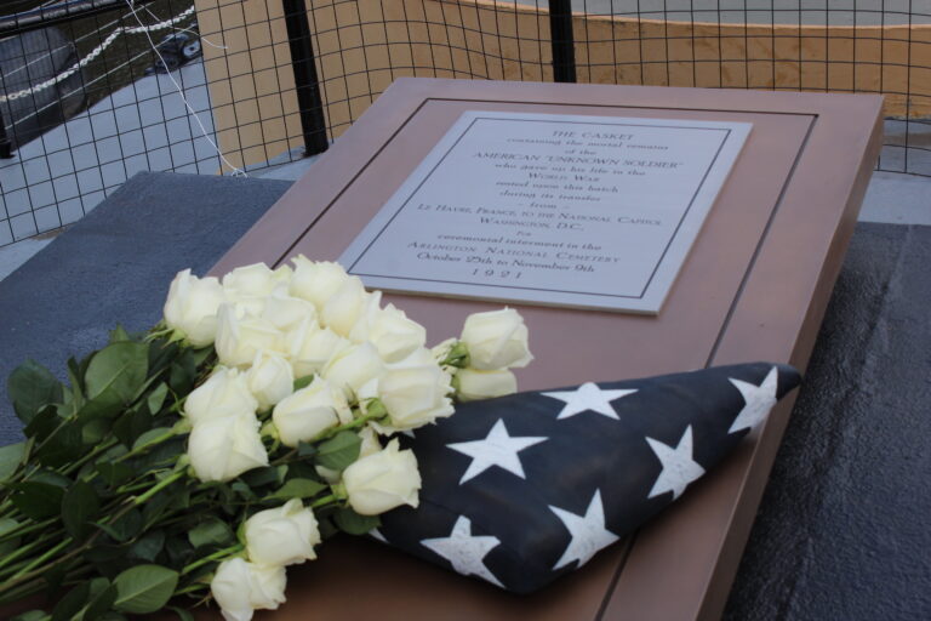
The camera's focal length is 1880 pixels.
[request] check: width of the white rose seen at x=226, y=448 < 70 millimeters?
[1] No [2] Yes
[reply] [2]
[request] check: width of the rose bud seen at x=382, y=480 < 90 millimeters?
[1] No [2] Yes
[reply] [2]
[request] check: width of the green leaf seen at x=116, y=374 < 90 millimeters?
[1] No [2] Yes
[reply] [2]
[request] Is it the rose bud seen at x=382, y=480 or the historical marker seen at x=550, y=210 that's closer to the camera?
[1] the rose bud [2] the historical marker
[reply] [1]
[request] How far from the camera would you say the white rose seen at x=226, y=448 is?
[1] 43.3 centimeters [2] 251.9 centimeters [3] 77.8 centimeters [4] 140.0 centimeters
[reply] [4]
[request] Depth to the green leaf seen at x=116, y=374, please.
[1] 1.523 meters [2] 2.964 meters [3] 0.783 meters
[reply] [1]
